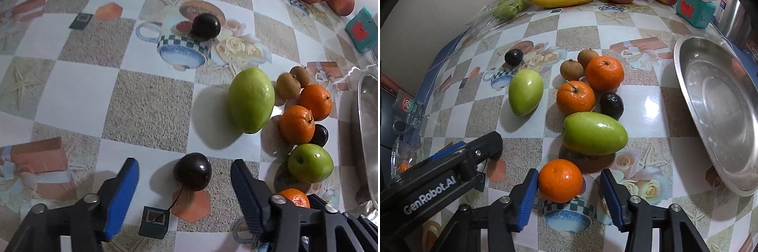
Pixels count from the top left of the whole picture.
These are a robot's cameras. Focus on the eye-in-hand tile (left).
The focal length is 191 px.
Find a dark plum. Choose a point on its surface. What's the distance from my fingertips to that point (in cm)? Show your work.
Where the fingertips would meet: pixel (182, 161), depth ≈ 13.1 cm
Dark plum: pixel (192, 170), depth ≈ 12.3 cm
Ahead = object depth − fingertip depth = 12.3 − 13.1 = -0.8 cm
Right of the fingertips ≈ 0.6 cm
Down from the fingertips ≈ 0.5 cm
Distance = √(ahead² + right² + down²) = √((-0.8)² + 0.6² + 0.5²) = 1.1 cm
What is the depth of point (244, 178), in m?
0.096
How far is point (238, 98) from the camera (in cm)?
13.8
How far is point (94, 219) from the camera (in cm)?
6.4
